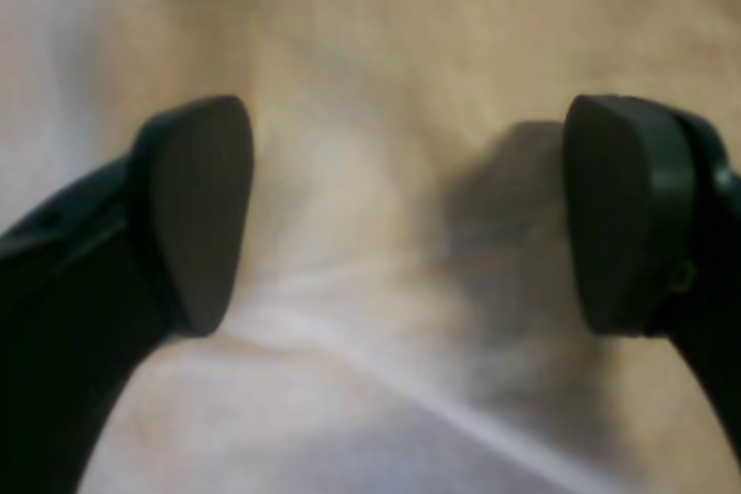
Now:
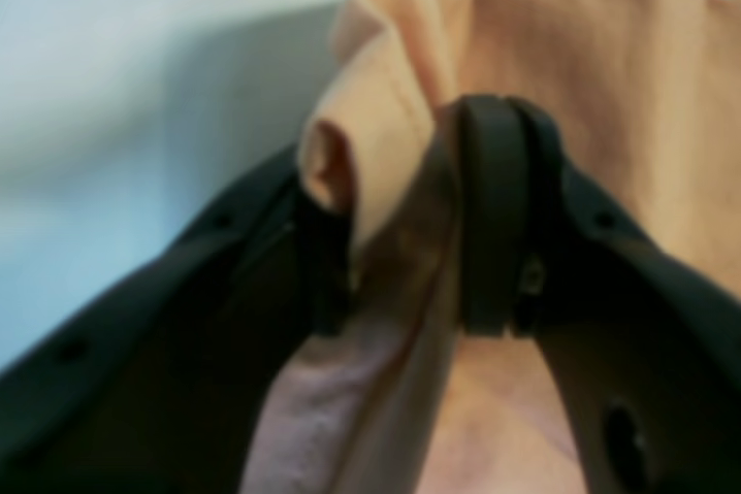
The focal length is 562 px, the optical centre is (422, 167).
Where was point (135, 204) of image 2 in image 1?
hidden
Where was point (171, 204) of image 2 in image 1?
hidden
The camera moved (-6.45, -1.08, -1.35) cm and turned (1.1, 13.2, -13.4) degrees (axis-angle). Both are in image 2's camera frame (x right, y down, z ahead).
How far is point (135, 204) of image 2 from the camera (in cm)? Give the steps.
Match in image 1: hidden, so can't triangulate
Depth ≈ 11.6 cm
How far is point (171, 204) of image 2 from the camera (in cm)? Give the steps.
Match in image 1: hidden, so can't triangulate
Depth ≈ 11.7 cm
